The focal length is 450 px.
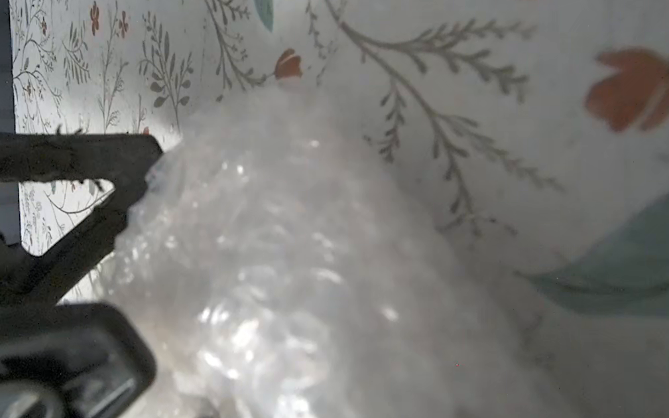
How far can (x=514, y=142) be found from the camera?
90mm

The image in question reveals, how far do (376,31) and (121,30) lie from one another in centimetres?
15.9

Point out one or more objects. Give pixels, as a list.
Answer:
- bubble wrap [294, 314]

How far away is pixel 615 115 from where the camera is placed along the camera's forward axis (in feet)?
0.263

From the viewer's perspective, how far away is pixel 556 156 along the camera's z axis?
0.086 meters

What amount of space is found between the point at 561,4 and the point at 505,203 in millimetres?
32

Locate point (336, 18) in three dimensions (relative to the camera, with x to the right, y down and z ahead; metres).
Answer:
(0.000, -0.044, 0.113)

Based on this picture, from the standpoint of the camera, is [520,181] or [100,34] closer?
[520,181]

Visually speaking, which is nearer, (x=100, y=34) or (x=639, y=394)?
(x=639, y=394)

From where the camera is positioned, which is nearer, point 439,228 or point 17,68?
point 439,228

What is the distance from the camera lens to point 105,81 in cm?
22.6

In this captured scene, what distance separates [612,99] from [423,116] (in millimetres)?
31

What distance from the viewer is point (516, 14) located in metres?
0.087

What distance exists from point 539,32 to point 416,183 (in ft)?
0.110

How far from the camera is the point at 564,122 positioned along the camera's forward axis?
0.278 ft

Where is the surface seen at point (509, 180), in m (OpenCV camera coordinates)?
(0.030, -0.005, 0.091)

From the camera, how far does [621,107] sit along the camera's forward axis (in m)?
0.080

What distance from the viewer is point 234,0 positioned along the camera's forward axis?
139 mm
